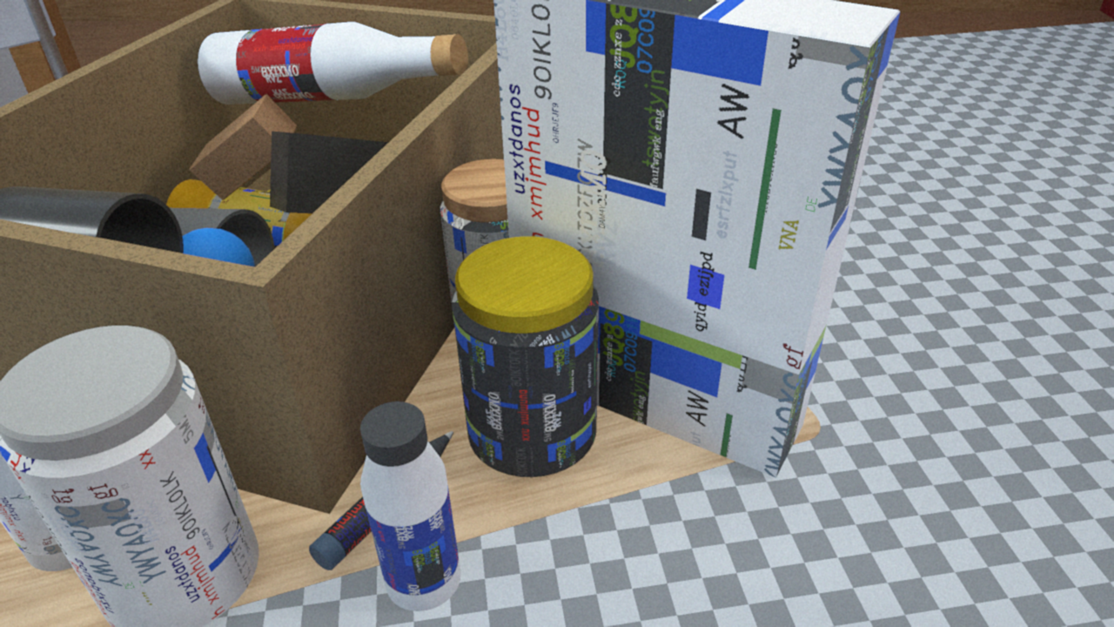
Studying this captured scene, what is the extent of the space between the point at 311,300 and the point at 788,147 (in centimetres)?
25.5

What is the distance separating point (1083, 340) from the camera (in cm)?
61.2

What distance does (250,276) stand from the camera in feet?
1.310

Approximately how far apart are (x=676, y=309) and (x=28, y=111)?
1.545 ft

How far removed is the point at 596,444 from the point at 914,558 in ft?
0.651

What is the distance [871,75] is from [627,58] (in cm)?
11.6

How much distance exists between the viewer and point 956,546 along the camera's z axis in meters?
0.471

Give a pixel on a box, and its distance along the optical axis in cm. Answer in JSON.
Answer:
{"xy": [241, 148], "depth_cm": 65.4}

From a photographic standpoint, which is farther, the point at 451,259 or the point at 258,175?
the point at 258,175

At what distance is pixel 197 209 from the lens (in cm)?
62.4

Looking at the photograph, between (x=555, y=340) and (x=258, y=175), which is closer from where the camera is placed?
(x=555, y=340)

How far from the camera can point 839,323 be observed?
633mm

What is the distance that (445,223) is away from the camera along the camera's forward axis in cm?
54.7

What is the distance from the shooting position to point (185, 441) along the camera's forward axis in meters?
0.380

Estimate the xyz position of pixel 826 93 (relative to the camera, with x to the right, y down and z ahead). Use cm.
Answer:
(12.0, -9.8, 36.5)

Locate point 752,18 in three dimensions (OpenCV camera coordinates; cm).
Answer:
(8.9, -13.4, 37.4)

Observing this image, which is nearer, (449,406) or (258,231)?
(449,406)

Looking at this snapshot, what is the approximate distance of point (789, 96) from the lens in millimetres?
375
